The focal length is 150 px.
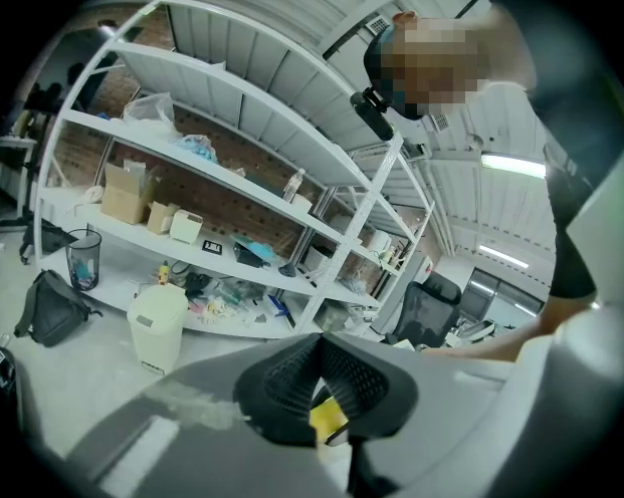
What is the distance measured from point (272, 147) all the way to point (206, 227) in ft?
2.743

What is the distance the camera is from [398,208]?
207.2cm

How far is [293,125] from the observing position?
0.621 metres

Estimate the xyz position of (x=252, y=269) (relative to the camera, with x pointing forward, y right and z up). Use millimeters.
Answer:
(810, -331, -114)

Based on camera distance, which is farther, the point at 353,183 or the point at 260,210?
the point at 260,210

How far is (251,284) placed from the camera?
119.3cm

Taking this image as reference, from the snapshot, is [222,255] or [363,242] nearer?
[222,255]

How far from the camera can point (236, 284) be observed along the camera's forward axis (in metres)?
1.071

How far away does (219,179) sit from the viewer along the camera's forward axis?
22.52 inches

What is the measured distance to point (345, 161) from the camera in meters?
0.796

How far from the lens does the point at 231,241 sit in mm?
1026

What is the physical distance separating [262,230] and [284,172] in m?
0.551

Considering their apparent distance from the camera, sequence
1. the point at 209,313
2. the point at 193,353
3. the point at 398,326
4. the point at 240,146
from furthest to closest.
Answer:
1. the point at 240,146
2. the point at 398,326
3. the point at 209,313
4. the point at 193,353

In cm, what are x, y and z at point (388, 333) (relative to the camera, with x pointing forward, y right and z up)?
(77.0, 45.5, -50.4)

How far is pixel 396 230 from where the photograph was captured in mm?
1525

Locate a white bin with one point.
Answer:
(155, 321)

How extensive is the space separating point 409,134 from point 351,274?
187.2 cm

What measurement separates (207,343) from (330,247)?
4.621 feet
